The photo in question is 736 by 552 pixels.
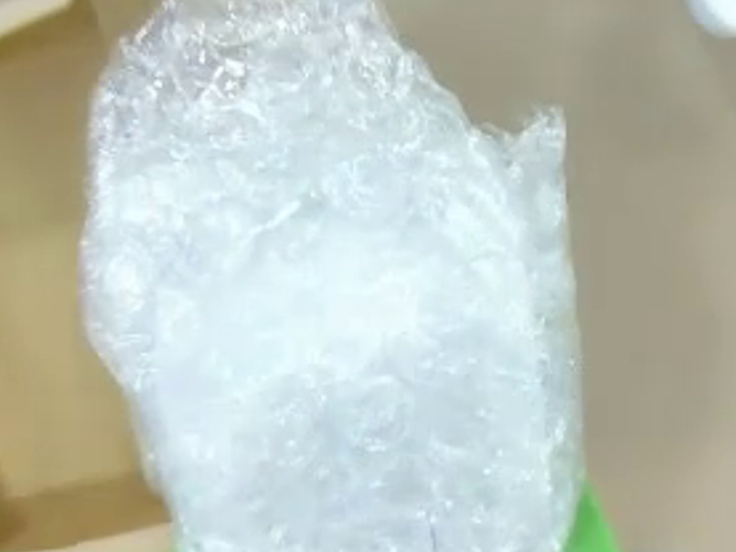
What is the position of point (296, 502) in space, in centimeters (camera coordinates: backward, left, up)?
(-11.3, 0.9, -2.7)

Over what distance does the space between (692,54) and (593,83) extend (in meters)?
0.047

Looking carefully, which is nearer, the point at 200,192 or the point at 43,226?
the point at 200,192

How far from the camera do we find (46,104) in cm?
46.7

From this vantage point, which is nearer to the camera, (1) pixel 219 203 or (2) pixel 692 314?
(1) pixel 219 203

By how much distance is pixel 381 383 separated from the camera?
10.9 cm

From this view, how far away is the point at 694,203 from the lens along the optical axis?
42.1 centimetres

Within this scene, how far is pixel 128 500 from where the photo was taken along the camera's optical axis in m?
0.465

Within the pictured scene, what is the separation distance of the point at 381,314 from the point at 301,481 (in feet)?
0.075

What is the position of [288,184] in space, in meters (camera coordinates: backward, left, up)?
(-0.105, 0.009, 0.010)

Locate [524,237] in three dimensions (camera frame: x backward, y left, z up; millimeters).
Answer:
(-108, -18, 4)

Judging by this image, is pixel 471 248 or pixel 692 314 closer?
pixel 471 248

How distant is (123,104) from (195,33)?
0.039 feet

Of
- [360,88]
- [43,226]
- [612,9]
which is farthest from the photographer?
[43,226]

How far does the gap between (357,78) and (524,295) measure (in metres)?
0.031

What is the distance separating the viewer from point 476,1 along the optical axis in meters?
0.424

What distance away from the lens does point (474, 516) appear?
0.375 ft

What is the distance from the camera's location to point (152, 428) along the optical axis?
0.114 m

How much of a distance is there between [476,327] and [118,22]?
32.2 centimetres

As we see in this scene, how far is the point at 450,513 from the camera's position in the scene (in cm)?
11.4

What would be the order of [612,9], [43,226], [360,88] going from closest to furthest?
[360,88] → [612,9] → [43,226]

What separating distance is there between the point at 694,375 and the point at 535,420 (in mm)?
351

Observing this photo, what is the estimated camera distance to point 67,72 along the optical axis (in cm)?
46.2
